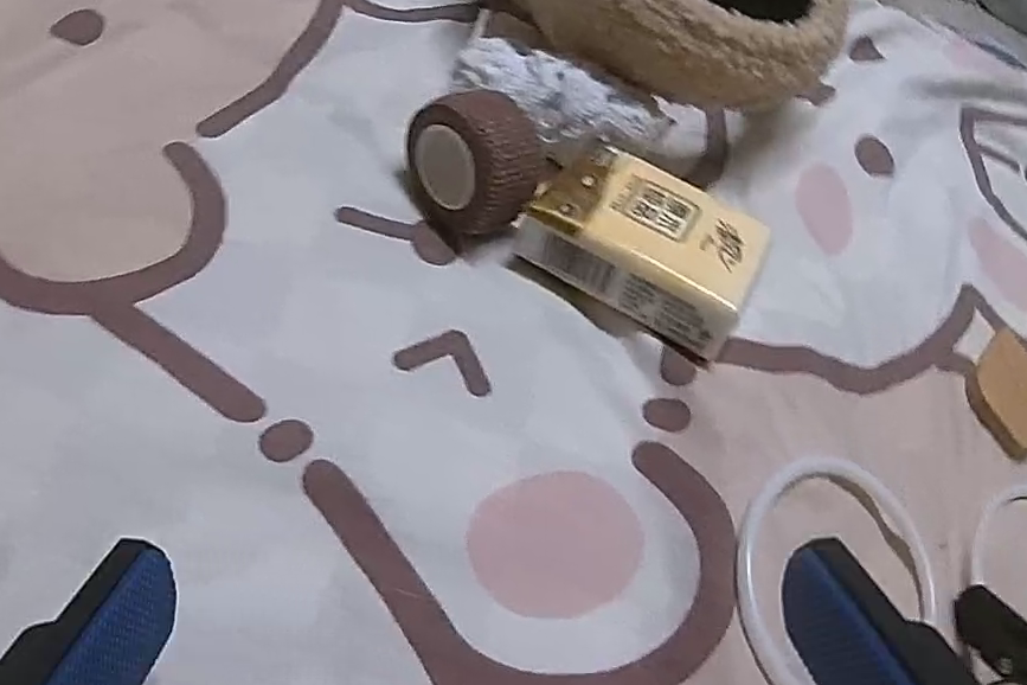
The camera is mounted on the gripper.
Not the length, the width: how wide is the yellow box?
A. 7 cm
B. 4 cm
A. 7 cm
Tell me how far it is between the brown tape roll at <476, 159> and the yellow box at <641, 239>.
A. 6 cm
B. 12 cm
A. 6 cm
